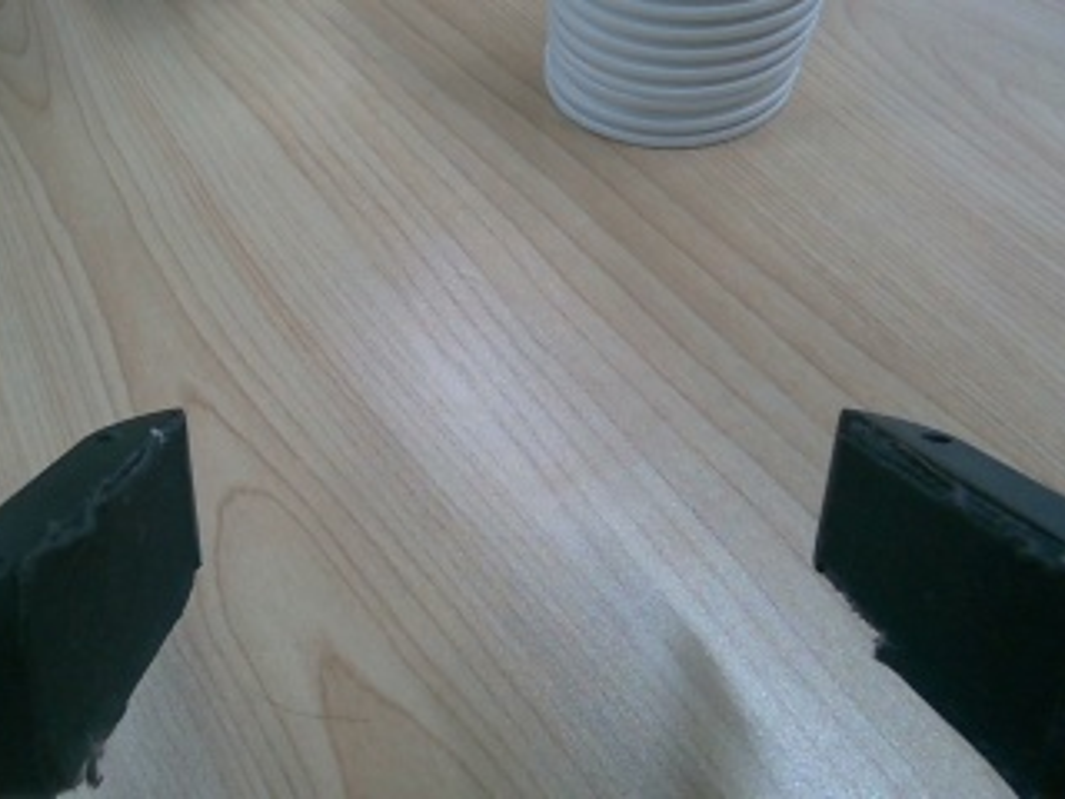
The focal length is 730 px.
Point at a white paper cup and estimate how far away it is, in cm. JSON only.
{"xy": [670, 71], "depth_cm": 18.1}
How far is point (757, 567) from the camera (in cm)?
13.6
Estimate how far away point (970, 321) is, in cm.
16.1
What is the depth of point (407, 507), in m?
0.150
